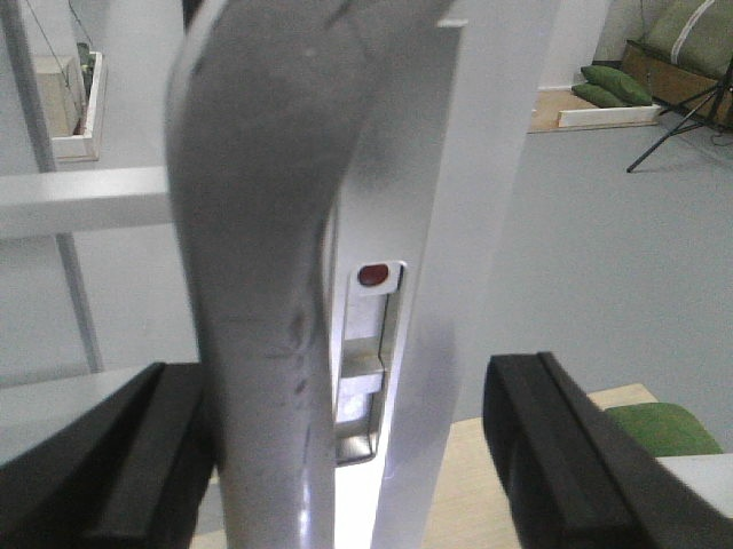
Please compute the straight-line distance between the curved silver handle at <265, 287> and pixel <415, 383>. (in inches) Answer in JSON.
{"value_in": 4.9}

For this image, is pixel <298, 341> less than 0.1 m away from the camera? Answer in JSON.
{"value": true}

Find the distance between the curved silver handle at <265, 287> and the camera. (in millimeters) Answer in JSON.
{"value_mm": 73}

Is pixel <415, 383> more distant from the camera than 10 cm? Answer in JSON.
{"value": true}

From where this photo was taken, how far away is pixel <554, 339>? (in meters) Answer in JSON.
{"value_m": 1.558}

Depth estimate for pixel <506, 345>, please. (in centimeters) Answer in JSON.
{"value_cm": 151.2}

